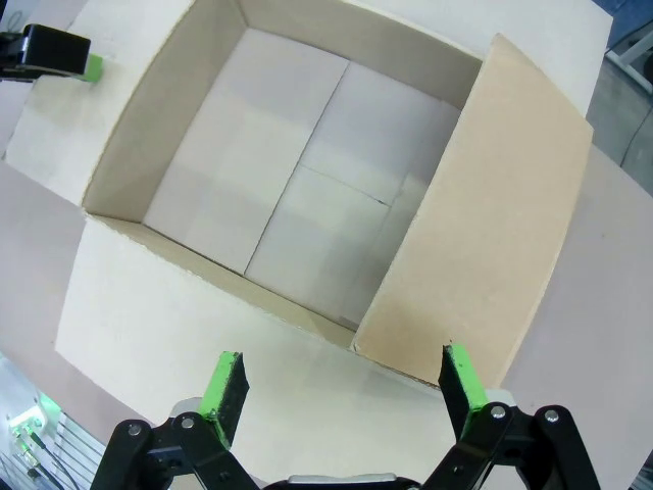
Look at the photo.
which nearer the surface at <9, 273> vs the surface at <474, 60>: The surface at <474, 60>
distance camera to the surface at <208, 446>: 9.1 cm
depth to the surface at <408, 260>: 21.1 cm
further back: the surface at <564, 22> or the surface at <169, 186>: The surface at <169, 186>
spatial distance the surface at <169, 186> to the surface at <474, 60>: 31.8 cm
